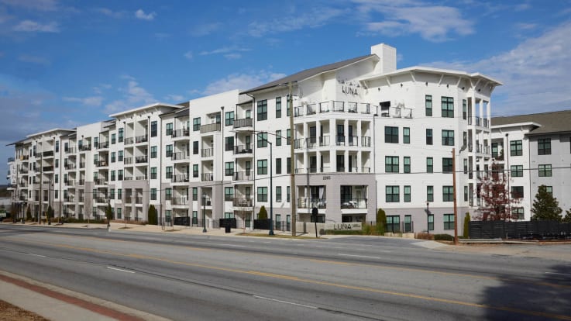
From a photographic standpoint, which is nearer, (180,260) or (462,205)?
(180,260)

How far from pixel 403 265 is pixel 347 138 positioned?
29510 millimetres

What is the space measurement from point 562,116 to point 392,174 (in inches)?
1131

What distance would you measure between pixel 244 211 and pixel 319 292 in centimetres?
4296

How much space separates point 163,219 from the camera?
66.5 metres

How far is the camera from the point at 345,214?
1987 inches

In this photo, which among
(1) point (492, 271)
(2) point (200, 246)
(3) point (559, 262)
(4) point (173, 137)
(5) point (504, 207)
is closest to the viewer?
(1) point (492, 271)

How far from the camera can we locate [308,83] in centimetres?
5491

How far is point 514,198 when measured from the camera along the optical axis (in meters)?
61.0

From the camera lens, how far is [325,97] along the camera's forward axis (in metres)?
55.6

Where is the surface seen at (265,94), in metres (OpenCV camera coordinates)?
(-2.36, -7.66, 57.50)

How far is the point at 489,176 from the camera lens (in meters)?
58.3

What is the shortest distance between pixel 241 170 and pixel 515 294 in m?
47.6

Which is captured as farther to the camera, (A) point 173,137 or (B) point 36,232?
(A) point 173,137

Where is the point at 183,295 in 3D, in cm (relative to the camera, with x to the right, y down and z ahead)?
(-329, 432, 1580)

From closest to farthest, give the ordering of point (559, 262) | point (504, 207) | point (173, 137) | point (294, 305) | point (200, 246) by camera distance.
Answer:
1. point (294, 305)
2. point (559, 262)
3. point (200, 246)
4. point (504, 207)
5. point (173, 137)

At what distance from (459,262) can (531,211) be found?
4271 centimetres

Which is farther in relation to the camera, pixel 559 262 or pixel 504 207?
pixel 504 207

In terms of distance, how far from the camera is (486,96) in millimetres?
58719

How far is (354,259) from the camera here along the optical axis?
2398cm

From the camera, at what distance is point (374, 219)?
50312mm

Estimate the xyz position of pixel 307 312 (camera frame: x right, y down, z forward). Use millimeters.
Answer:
(591, 4006, 12930)

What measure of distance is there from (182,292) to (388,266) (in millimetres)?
9215
